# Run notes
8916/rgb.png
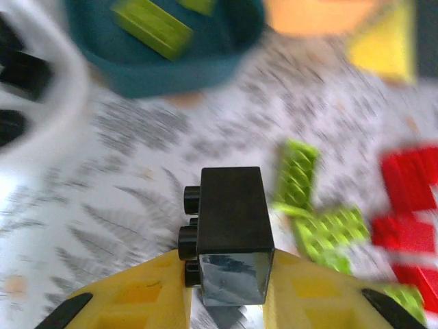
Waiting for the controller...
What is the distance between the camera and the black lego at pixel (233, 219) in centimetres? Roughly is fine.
8cm.
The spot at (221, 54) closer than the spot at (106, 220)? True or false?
False.
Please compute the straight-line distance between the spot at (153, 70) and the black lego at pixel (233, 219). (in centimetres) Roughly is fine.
15cm.
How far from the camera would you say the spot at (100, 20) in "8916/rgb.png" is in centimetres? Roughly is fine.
27cm.
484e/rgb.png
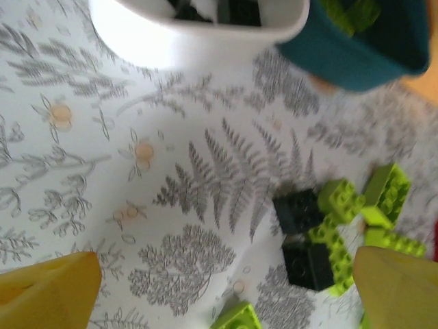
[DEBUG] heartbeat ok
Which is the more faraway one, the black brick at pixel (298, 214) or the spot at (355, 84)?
The spot at (355, 84).
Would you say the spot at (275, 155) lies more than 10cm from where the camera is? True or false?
True.
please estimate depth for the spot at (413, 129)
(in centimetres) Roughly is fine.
35cm.
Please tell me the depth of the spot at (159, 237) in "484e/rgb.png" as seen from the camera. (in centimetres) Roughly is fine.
18cm.
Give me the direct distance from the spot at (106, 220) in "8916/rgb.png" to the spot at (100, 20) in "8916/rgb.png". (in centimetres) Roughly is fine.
20cm.
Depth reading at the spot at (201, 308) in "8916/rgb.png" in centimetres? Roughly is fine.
21cm.
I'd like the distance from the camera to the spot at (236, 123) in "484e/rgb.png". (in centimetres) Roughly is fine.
23cm.
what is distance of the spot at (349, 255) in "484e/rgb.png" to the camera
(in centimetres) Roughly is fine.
23cm.
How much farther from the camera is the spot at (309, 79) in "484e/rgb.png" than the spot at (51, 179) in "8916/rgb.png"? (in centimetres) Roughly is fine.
6cm.
